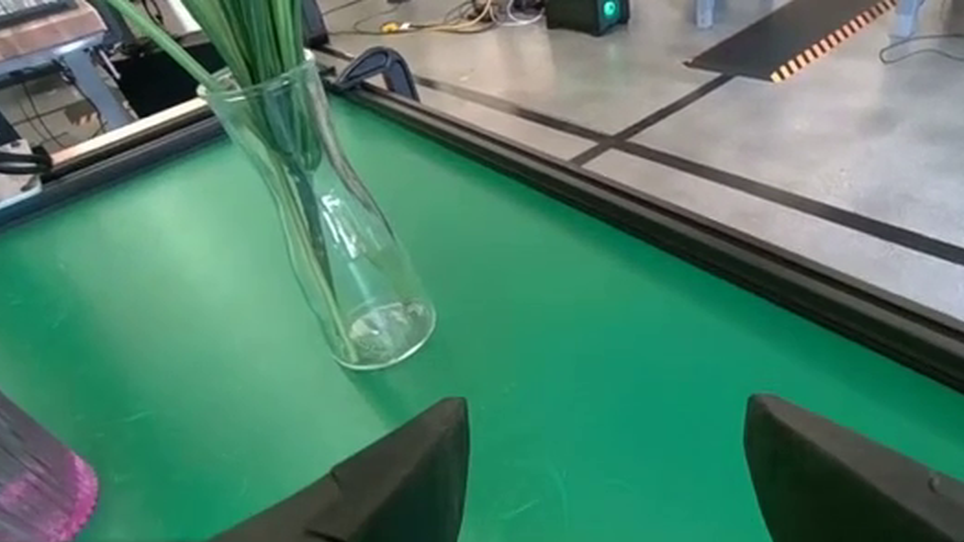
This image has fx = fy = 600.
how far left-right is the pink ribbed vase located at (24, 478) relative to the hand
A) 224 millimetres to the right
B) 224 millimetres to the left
B
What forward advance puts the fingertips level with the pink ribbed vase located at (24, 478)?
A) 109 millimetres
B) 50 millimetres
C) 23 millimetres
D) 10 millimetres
A
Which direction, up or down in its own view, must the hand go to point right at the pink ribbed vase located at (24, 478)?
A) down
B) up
A
